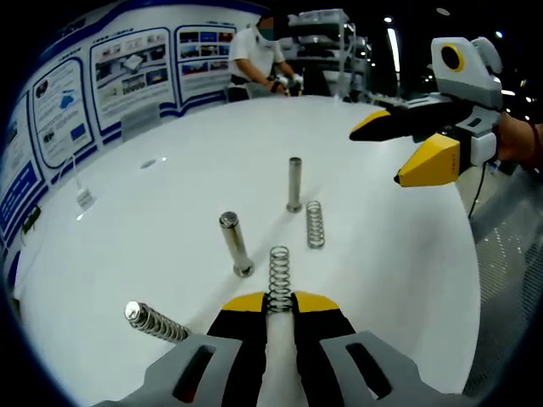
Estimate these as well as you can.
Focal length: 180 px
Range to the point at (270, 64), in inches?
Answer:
45.2 in.
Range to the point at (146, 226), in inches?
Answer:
7.0 in.
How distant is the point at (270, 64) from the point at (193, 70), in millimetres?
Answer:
1152 mm.
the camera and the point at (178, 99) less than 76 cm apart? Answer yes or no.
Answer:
No.
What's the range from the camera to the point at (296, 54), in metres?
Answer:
1.708 m.
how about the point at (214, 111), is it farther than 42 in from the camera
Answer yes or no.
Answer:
No.
